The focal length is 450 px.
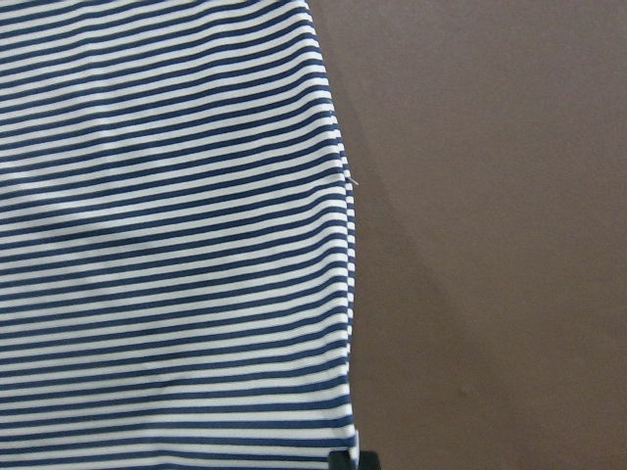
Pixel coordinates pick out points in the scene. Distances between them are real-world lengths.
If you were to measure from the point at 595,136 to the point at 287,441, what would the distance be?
0.591ft

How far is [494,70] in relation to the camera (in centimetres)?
20.2

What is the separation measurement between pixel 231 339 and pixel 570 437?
0.493 ft

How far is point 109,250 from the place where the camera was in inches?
8.11

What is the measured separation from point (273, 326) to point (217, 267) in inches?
1.43

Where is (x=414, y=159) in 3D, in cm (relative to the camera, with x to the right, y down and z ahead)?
(4.5, -3.4, 20.4)

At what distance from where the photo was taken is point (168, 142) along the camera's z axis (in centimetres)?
20.9

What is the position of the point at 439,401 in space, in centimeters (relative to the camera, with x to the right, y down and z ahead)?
(5.5, 7.4, 19.8)

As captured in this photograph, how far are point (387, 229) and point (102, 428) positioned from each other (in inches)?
5.93

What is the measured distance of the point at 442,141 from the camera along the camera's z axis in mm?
203

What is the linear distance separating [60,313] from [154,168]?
78 millimetres

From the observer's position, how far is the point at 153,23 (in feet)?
0.70

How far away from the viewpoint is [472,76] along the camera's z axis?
203 millimetres

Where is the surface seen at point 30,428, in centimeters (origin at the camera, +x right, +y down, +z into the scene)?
(-12.5, 8.6, 19.8)

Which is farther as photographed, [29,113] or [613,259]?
[29,113]

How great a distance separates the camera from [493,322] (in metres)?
0.20

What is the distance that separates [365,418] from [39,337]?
15.2 centimetres

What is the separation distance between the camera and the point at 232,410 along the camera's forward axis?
0.18 m

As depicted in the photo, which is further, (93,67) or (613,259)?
(93,67)

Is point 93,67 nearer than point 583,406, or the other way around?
point 583,406

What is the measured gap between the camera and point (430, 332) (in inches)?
7.88
